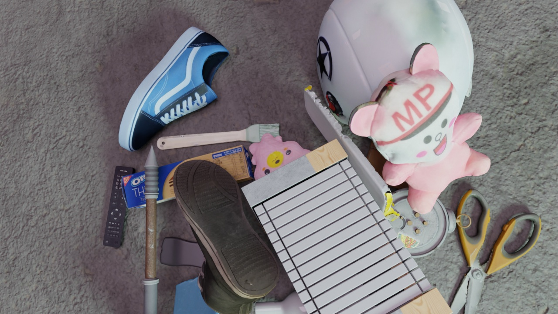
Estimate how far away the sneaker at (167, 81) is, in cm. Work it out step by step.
Edges: (218, 41), (126, 149)
Physical size parallel to the image plane ≈ 23.8 cm
Size in the image = √((218 − 126)² + (149 − 41)²) = 142 px
Focal length ≈ 400 px
Distance = focal length × physical size ÷ size in the image = 400 × 23.8 ÷ 142 = 67.0 cm
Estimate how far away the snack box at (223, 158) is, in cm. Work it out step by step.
Edges: (123, 194), (251, 160)
Physical size parallel to the image plane ≈ 21.7 cm
Size in the image = √((251 − 123)² + (194 − 160)²) = 132 px
Distance = focal length × physical size ÷ size in the image = 400 × 21.7 ÷ 132 = 65.8 cm
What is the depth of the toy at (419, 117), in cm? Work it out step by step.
Edges: (411, 58), (486, 171)
Physical size parallel to the image plane ≈ 17.7 cm
Size in the image = √((486 − 411)² + (171 − 58)²) = 136 px
Distance = focal length × physical size ÷ size in the image = 400 × 17.7 ÷ 136 = 52.1 cm
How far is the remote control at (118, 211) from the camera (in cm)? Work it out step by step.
Edges: (125, 166), (111, 247)
Physical size parallel to the image plane ≈ 14.0 cm
Size in the image = √((125 − 111)² + (247 − 166)²) = 82 px
Distance = focal length × physical size ÷ size in the image = 400 × 14.0 ÷ 82 = 68.3 cm
